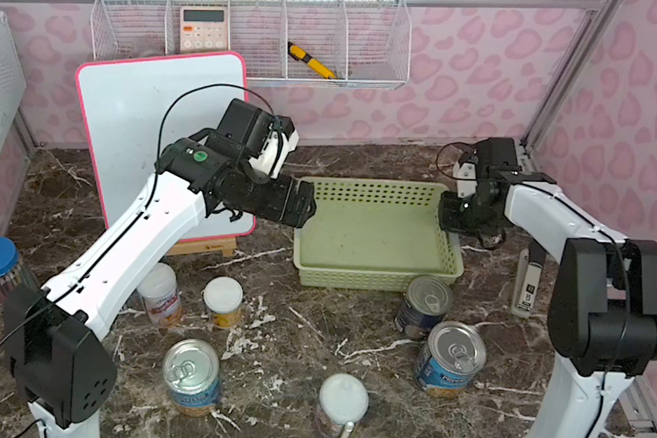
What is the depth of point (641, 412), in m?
0.874
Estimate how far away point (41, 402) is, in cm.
50.1
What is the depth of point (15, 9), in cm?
101.6
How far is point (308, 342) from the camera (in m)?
0.924
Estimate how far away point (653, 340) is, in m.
0.527
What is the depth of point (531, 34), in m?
1.062
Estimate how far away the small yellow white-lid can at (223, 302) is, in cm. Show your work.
Edge pixels: (223, 276), (223, 328)
Physical size ≈ 8.9 cm
Apparent size = 328 - 276 = 52 px
Focal length ≈ 530 px
Depth = focal length * physical size / apparent size = 530 * 8.9 / 52 = 90.7 cm
